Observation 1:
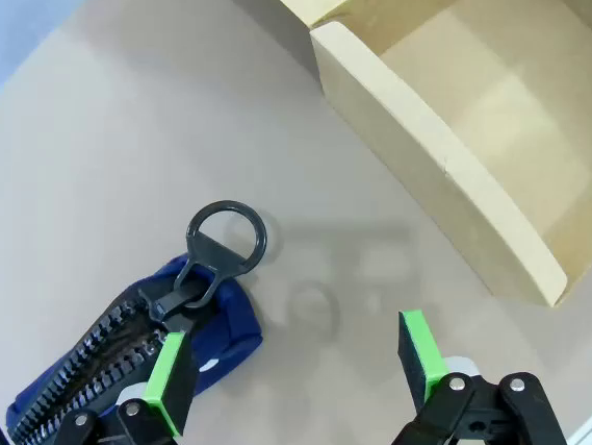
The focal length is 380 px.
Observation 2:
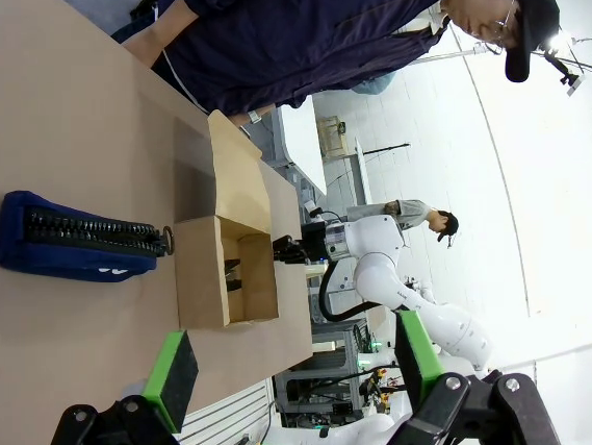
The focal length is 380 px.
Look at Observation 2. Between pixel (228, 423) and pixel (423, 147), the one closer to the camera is pixel (228, 423).
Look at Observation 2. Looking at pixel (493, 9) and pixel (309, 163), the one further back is pixel (309, 163).
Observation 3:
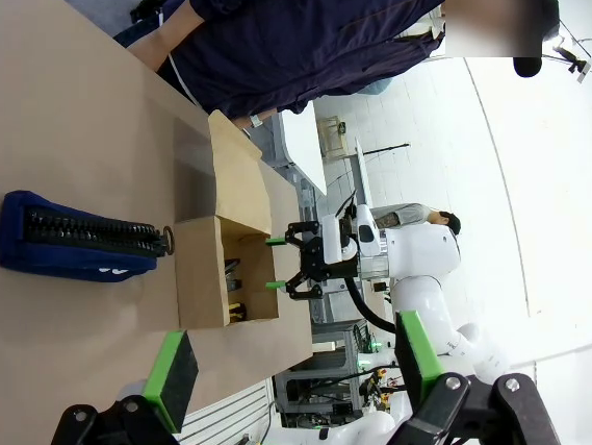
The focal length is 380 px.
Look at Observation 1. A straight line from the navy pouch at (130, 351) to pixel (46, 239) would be 19 centimeters long.
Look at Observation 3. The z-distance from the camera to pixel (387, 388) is 291 centimeters.
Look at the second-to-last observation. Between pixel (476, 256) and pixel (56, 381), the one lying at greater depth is pixel (476, 256).
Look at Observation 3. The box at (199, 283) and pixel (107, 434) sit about 51 centimeters from each other.
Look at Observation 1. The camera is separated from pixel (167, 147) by 27 centimeters.
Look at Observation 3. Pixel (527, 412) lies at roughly 8 centimeters from the camera.
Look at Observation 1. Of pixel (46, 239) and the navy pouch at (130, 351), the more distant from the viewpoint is pixel (46, 239).
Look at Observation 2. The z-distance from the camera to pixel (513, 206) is 387 centimeters.
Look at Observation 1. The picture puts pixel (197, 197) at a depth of 27 centimeters.
